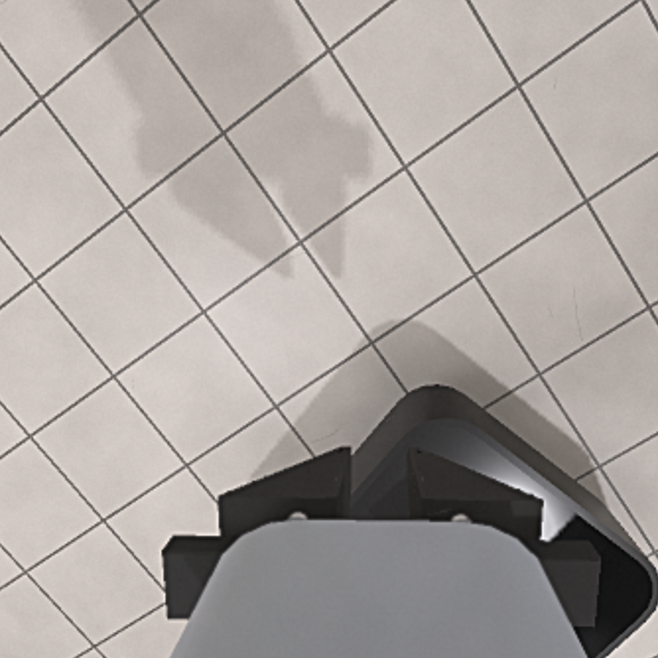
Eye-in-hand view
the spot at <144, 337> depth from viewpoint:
22.4 centimeters
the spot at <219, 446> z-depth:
23.2 centimeters
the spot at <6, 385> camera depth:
24.0 centimeters
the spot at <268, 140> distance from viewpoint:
19.4 centimeters
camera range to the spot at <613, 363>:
19.4 centimeters
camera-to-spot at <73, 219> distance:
21.5 centimeters
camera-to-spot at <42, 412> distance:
24.1 centimeters
